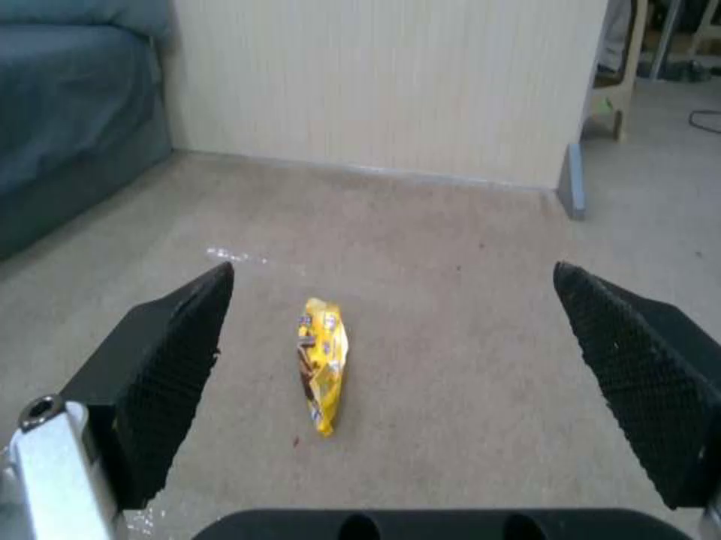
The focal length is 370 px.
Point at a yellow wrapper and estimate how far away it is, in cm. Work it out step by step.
Pixel: (321, 332)
Edges: (299, 367), (344, 367)
Size in the image = 344 − 299 = 45 px
Physical size ≈ 6.8 cm
Distance = focal length × physical size ÷ size in the image = 370 × 6.8 ÷ 45 = 55.9 cm
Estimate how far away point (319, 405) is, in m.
0.491
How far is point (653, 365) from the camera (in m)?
0.083
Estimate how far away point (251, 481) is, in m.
0.436
